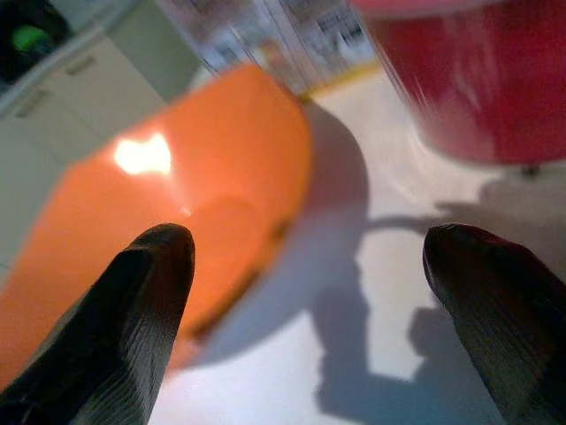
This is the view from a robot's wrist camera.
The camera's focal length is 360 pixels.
Query: Compare the depth of the spot at pixel [554, 235] and the spot at pixel [526, 314]. Which is farther?
Result: spot at pixel [554, 235]
Query: Hey, which is nearer the camera, the spot at pixel [549, 217] or the spot at pixel [431, 198]?
Result: spot at pixel [549, 217]
Query: Say the depth of the spot at pixel [126, 352]. Answer in cm. Number only.
Result: 6.1
Query: how far away is the spot at pixel [522, 248] from the camera in this shot
Answer in cm. Number only.
Result: 7.4
Query: I need to know if the spot at pixel [537, 381] is closer than 14 centimetres to the camera.
Result: yes
Query: dist the spot at pixel [554, 235] to the spot at pixel [537, 381] (cm)? Number only.
Result: 7.9
Query: Work out how far the spot at pixel [522, 248] is from the spot at pixel [526, 314]. Answer in cm. Number only.
Result: 1.7
